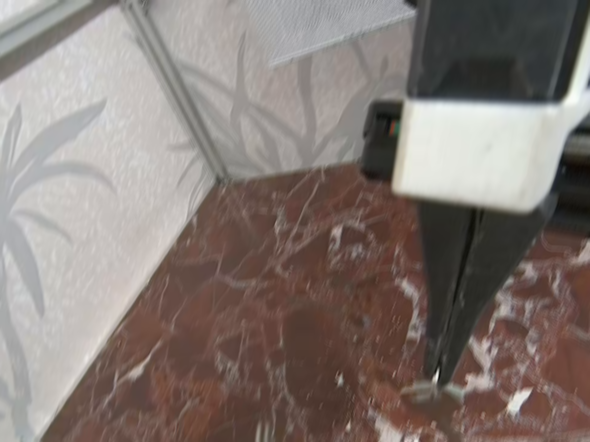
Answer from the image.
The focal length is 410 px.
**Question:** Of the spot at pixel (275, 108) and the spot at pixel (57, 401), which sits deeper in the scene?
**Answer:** spot at pixel (275, 108)

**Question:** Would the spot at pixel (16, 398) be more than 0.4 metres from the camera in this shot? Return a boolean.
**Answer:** True

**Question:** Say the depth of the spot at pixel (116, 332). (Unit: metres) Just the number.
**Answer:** 0.613

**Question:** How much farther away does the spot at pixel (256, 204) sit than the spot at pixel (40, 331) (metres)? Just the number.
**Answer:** 0.202

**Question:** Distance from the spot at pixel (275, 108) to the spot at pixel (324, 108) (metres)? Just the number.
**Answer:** 0.098

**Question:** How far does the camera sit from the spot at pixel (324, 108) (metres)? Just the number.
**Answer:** 0.791

